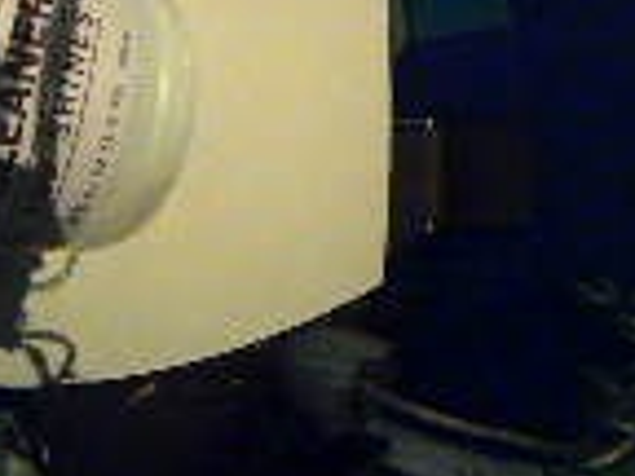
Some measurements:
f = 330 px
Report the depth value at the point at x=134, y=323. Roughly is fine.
Roughly 277 mm

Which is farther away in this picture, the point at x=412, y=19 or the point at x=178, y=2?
The point at x=412, y=19

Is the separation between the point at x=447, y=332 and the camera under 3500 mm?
Yes

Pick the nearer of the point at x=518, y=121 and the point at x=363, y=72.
The point at x=363, y=72

